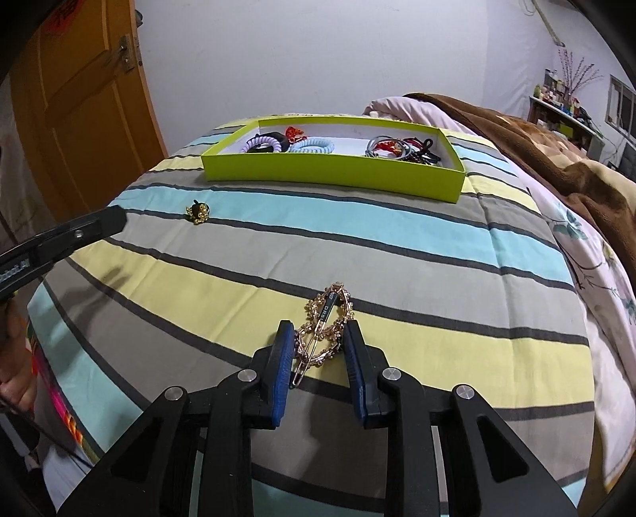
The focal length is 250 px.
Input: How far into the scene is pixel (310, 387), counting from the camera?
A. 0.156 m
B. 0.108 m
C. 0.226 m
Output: B
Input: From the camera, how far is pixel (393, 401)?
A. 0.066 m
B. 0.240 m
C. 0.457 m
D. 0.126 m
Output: A
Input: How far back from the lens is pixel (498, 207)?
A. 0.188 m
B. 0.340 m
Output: A
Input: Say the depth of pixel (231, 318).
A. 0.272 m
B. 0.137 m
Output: B
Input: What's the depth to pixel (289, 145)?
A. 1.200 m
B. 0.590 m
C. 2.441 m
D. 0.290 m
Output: D
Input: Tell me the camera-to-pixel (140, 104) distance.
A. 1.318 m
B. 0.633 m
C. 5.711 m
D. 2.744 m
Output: B
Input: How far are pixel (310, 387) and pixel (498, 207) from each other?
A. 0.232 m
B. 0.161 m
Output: A
